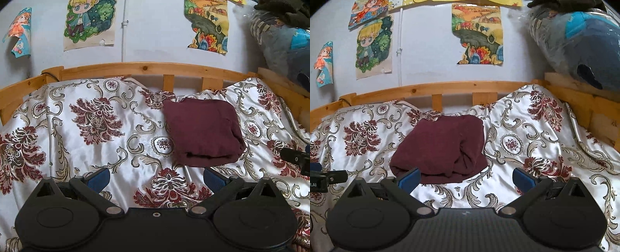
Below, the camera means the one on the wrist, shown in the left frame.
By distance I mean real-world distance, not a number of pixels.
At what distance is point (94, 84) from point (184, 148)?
0.373 m

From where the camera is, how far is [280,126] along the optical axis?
0.395 metres

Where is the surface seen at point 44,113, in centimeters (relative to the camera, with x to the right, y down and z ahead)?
(-28.7, -5.0, 28.5)

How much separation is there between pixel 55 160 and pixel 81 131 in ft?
0.392

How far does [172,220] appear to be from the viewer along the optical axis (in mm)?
53

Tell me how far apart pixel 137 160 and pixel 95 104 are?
22.4 cm

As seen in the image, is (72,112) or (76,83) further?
(76,83)

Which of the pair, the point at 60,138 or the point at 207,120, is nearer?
the point at 60,138

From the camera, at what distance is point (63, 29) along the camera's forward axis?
0.440 metres

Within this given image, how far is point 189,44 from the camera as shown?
0.591 meters

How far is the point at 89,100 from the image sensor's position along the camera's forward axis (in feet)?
1.303

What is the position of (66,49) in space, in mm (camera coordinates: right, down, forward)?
(-428, -395, 496)

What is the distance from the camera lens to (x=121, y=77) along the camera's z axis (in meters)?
0.548

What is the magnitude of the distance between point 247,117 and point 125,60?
1.864 ft

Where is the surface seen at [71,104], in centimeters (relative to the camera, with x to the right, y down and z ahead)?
(-23.2, -7.8, 33.7)

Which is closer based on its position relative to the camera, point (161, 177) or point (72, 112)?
point (161, 177)

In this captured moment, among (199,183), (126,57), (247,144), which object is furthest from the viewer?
(126,57)

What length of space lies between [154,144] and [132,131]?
8.2 cm

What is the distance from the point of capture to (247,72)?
0.686 metres

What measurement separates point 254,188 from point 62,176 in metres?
0.263

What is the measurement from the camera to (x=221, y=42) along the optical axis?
59.8cm

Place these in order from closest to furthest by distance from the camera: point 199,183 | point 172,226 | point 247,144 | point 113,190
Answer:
point 172,226, point 113,190, point 199,183, point 247,144

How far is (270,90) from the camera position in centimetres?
50.3
